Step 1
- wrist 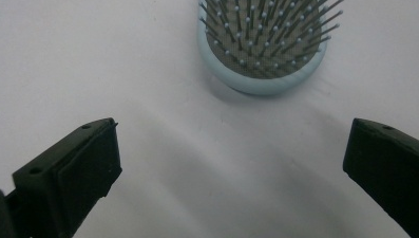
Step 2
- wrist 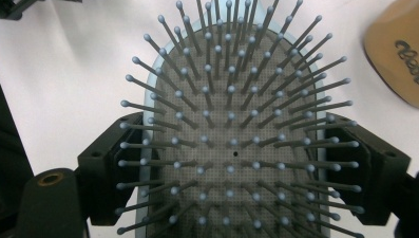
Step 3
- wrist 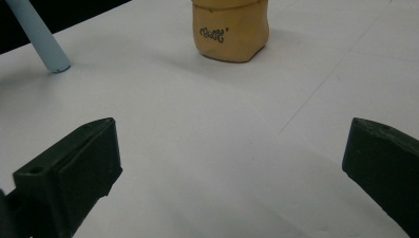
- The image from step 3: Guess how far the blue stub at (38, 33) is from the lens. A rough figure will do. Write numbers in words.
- two hundred seventy-three millimetres
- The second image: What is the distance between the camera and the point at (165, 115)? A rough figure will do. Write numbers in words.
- eighty-four millimetres
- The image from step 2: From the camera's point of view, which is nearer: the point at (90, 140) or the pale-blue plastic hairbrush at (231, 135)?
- the pale-blue plastic hairbrush at (231, 135)
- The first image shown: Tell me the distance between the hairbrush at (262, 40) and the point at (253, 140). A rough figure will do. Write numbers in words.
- fifty-one millimetres
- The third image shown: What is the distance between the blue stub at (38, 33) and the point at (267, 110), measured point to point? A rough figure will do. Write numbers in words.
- two hundred eighty-two millimetres
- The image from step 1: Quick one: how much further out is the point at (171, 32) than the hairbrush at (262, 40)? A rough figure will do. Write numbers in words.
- thirty-three millimetres
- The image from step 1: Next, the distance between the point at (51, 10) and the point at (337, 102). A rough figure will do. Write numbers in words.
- one hundred ninety-four millimetres
